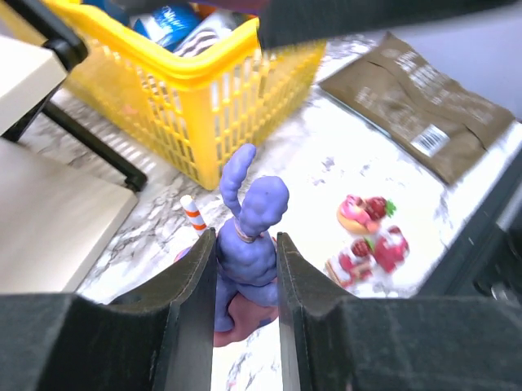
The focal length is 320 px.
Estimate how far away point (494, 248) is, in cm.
43.6
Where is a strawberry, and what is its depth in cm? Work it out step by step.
Position in the image: (379, 208)
Edges: (366, 211), (392, 203)
Size in pixels = √((392 - 366)² + (211 - 203)²) = 27 px
Actual size ≈ 3.4 cm
Depth = focal length · actual size / size in pixels = 320 · 3.4 / 27 = 40.3 cm
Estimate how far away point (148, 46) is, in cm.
23.8
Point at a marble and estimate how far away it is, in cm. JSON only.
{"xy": [329, 155], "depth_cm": 50.5}
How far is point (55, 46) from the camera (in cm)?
25.5
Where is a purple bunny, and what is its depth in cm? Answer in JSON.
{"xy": [247, 270], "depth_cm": 13.3}
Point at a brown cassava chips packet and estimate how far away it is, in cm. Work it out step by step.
Position in the image: (446, 125)
Edges: (361, 58), (483, 152)
Size in pixels = √((483 - 361)² + (152 - 58)²) = 154 px
Actual size ≈ 25.5 cm
Depth = focal length · actual size / size in pixels = 320 · 25.5 / 154 = 53.0 cm
